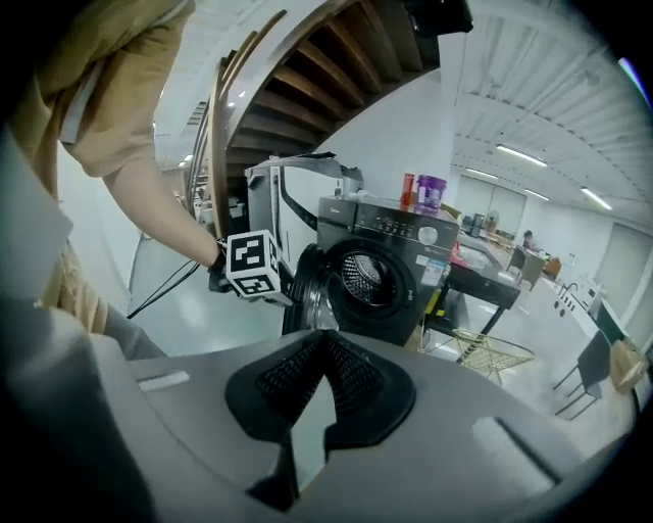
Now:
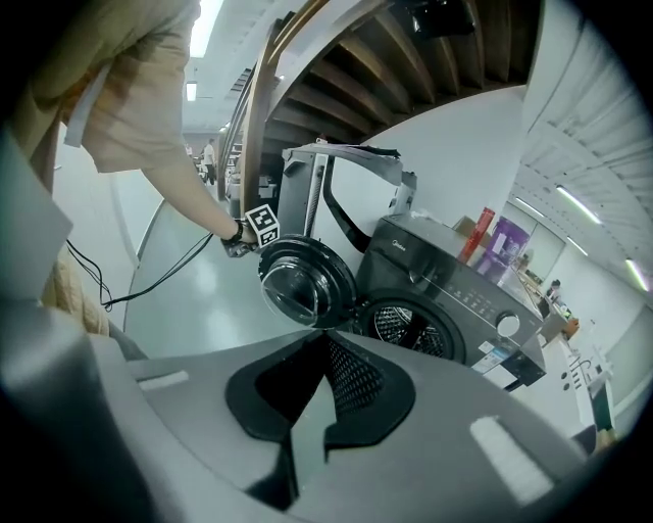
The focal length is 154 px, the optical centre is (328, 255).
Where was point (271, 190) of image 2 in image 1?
[240, 209]
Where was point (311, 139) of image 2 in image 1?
[266, 157]
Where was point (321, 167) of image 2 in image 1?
[276, 176]
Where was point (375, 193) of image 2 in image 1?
[321, 187]
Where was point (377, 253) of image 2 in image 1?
[321, 223]
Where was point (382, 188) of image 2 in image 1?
[325, 182]
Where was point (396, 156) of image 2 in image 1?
[332, 157]
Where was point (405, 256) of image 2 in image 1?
[341, 216]
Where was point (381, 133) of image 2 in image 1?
[325, 141]
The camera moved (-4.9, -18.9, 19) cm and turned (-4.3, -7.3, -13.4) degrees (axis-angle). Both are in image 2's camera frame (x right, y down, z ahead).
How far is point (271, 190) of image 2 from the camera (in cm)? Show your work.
Same point in image 1: (240, 209)
Lens distortion: too large to triangulate
Estimated depth: about 171.6 cm
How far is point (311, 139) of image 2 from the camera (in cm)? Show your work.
Same point in image 1: (266, 157)
Lens distortion: too large to triangulate
Estimated depth: about 153.4 cm
